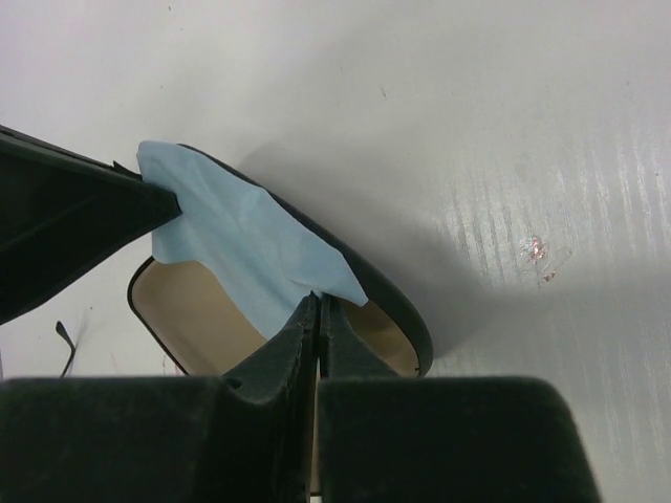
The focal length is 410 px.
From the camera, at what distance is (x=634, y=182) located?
128 millimetres

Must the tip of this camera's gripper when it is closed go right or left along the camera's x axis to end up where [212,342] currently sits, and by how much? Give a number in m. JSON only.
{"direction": "left", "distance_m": 0.057}

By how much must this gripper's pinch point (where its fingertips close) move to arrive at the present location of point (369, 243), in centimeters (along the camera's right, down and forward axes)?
(2.0, -2.4, 3.6)

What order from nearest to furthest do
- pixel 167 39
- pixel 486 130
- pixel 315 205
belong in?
pixel 486 130
pixel 315 205
pixel 167 39

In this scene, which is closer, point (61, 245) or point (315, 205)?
point (61, 245)

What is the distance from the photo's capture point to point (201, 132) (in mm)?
251

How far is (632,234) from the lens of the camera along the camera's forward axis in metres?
0.129

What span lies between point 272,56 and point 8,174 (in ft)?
0.437

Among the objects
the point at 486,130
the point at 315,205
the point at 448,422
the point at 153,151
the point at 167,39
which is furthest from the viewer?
the point at 167,39

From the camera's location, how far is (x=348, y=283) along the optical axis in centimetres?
13.4

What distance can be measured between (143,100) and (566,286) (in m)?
0.288

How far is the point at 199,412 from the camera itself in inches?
1.28

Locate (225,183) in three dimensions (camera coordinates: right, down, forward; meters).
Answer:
(-0.047, -0.029, 0.172)

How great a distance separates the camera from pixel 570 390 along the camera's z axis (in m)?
0.141

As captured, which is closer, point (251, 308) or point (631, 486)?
point (631, 486)

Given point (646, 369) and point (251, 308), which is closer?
point (646, 369)

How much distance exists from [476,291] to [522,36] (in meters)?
0.094

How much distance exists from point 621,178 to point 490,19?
7.4 centimetres

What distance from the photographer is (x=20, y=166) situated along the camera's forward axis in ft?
0.452

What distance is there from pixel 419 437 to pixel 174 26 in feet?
0.992

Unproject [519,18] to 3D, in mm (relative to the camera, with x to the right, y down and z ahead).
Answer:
(64, -84, 145)

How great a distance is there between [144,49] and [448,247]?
25.6 cm

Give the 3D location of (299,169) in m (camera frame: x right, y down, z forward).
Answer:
(-0.020, -0.042, 0.207)

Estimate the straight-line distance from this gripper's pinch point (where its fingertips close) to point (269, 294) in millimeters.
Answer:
29

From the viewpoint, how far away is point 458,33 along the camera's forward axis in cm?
15.7

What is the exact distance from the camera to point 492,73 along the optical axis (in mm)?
151

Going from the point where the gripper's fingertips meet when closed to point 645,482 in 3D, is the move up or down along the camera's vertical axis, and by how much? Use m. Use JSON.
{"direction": "down", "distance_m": 0.054}
